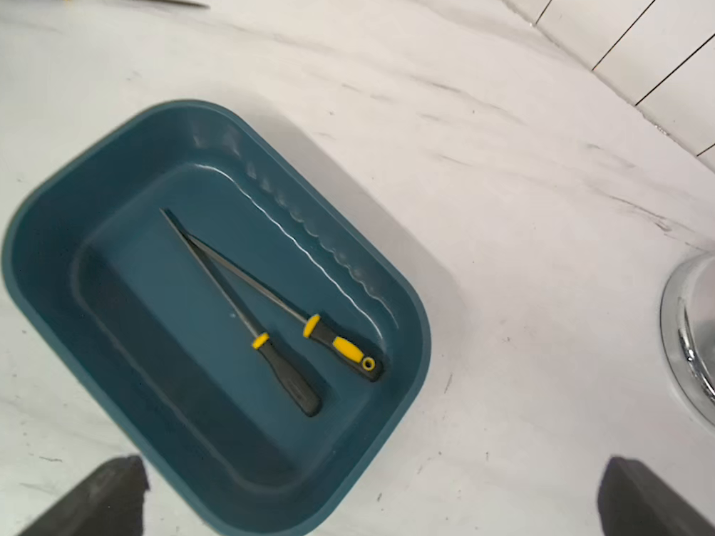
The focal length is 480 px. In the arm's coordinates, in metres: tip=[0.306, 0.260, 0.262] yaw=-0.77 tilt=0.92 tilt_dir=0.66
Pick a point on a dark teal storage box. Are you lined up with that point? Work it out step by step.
Dark teal storage box: at (110, 287)
Where the gripper would land if lowered straight down: (308, 464)
Gap right in the image ≈ -0.144 m
Gap up in the image ≈ 0.101 m
Image right, in the arm's axes = (cos(yaw), sin(yaw)) = (cos(-0.77), sin(-0.77)) = (0.718, -0.696)
Image up, in the arm's axes = (-sin(yaw), cos(yaw)) = (0.696, 0.718)
Move = gap right × image right + gap up × image up = -0.144 × (0.718, -0.696) + 0.101 × (0.696, 0.718) = (-0.033, 0.173) m
Target = tip + move = (0.306, 0.260) + (-0.033, 0.173) = (0.273, 0.433) m
Distance to move = √((-0.033)² + 0.173²) = 0.176 m
Lined up (within 0.02 m)? 0.176 ≥ 0.02, so no
